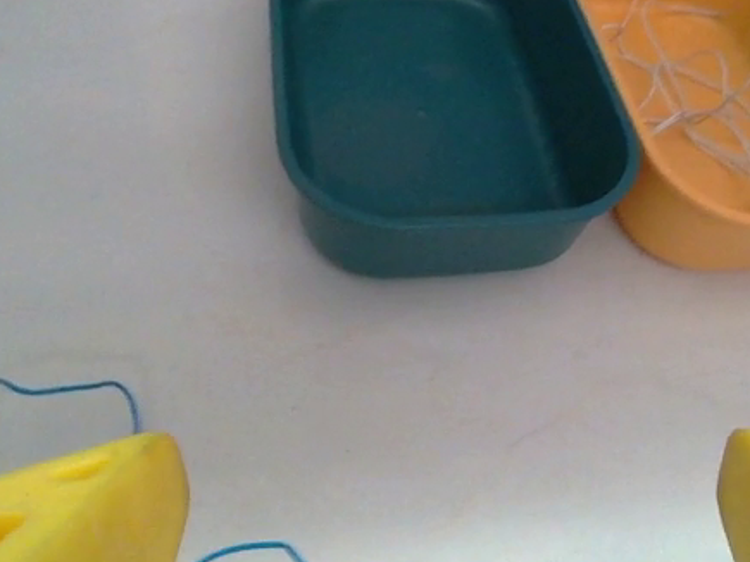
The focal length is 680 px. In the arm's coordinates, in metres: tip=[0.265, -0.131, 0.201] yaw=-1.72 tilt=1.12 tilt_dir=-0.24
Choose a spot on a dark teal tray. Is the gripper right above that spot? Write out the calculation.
Dark teal tray: pixel (457, 137)
Where the gripper would land: below the picture
Error right in the picture ≈ 0.039 m
Error up in the picture ≈ 0.241 m
Picture right, in the arm's axes = (cos(yaw), sin(yaw)) = (cos(-1.72), sin(-1.72)) = (-0.149, -0.989)
Picture up, in the arm's axes = (-sin(yaw), cos(yaw)) = (0.989, -0.149)
Move = error right × picture right + error up × picture up = 0.039 × (-0.149, -0.989) + 0.241 × (0.989, -0.149) = (0.233, -0.074) m
Target = tip + move = (0.265, -0.131) + (0.233, -0.074) = (0.498, -0.205) m
Length of the move = √(0.233² + (-0.074)²) = 0.244 m
Lined up (within 0.02 m)? 0.244 ≥ 0.02, so no
